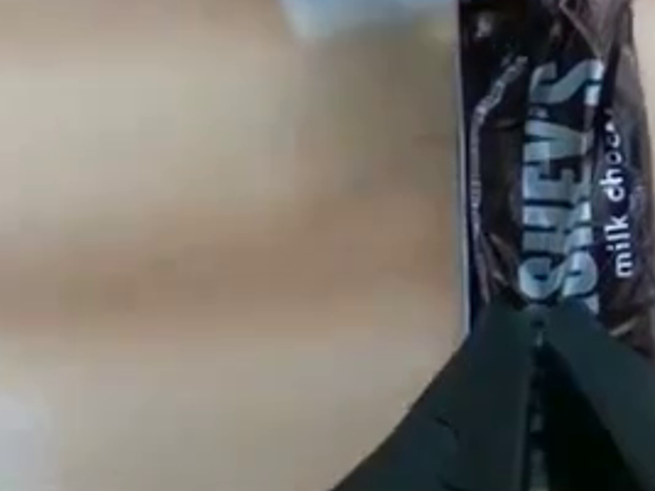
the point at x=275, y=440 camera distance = 11.4 cm
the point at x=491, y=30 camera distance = 10.3 cm
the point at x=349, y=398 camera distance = 11.3 cm
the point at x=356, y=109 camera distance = 11.3 cm
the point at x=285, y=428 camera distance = 11.4 cm
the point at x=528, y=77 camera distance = 10.2 cm
